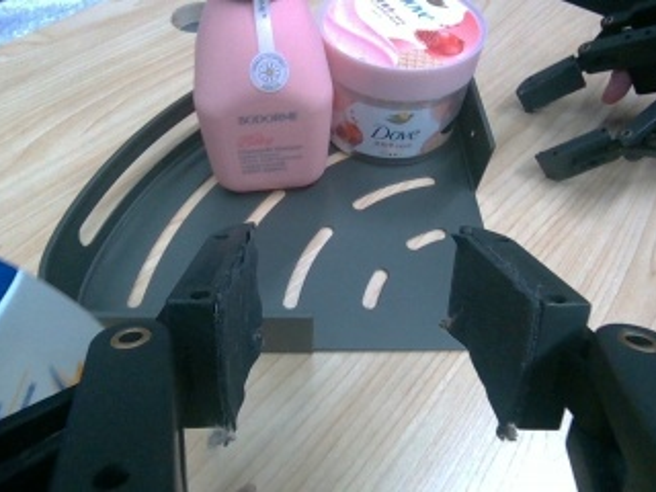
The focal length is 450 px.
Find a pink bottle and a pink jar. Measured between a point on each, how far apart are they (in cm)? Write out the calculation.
Pink bottle: pixel (263, 76), depth ≈ 20.2 cm
Pink jar: pixel (400, 44), depth ≈ 24.0 cm
Offset across the image ≈ 7.7 cm
Depth offset = 24.0 - 20.2 = 3.8 cm
Straight-line distance = √(offset across the image² + depth offset²) = √(7.7² + 3.8²) = 8.6 cm
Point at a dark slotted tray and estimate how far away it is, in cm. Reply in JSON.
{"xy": [93, 269], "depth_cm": 23.8}
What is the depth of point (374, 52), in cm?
23.6
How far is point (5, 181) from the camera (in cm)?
27.8
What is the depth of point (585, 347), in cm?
7.4
